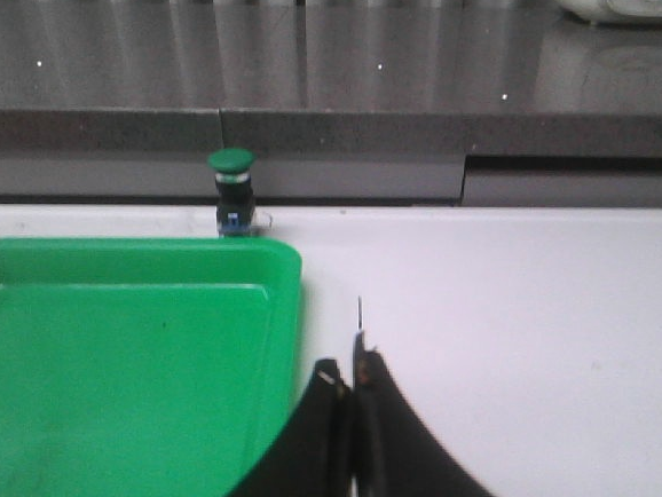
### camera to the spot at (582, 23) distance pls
35.6 in

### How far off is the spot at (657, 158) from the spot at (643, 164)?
0.5 in

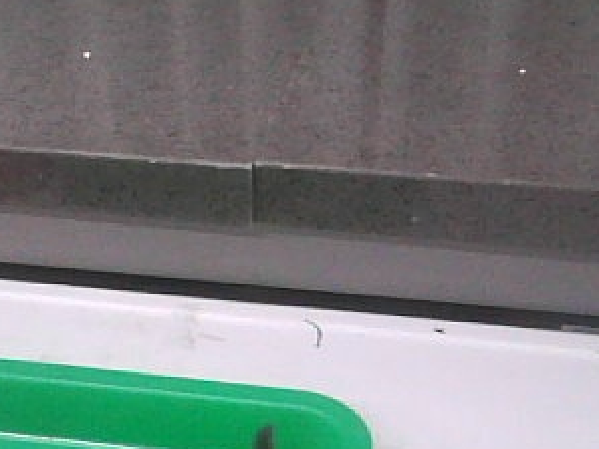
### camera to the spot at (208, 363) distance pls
21.3 in

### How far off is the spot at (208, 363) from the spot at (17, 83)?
9.3 in

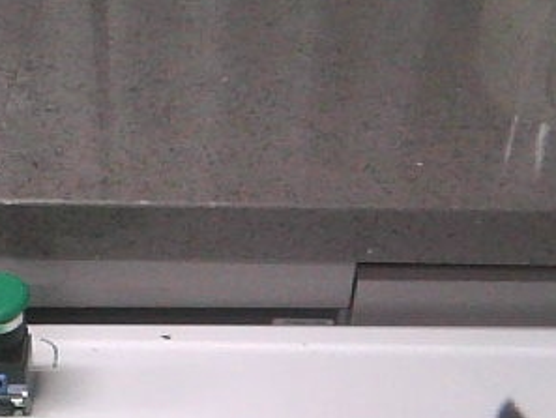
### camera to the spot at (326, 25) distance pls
30.0 in

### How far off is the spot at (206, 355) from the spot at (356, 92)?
8.7 in

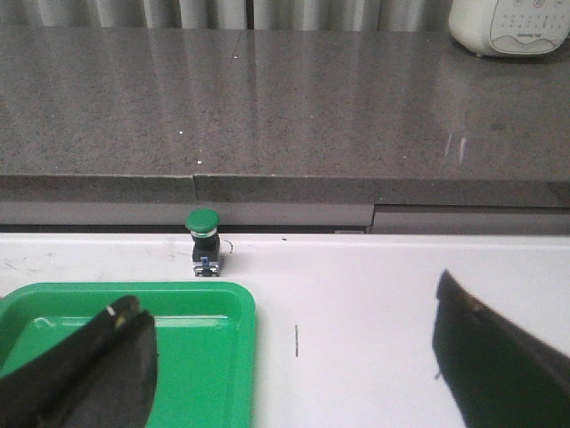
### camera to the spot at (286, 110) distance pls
26.7 in

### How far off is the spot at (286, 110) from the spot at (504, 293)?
15.4 in

